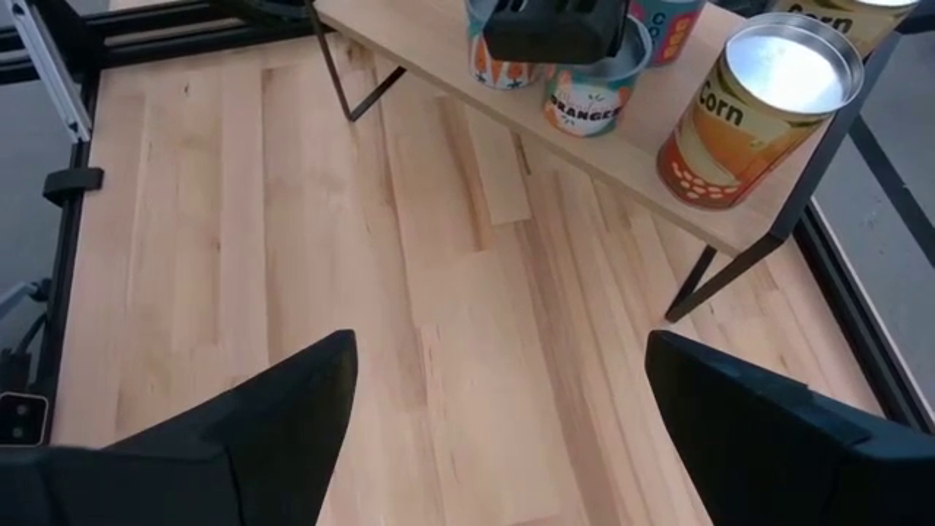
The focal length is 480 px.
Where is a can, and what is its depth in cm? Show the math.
Location: (786, 72)
Endpoints: (714, 65), (791, 150)
Size in pixels = √((791 − 714)² + (150 − 65)²) = 115 px
Actual size ≈ 6.2 cm
Depth = focal length × actual size / size in pixels = 480 × 6.2 / 115 = 25.9 cm
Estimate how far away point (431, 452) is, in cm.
40.8
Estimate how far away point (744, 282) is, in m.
0.46
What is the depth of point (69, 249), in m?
0.49
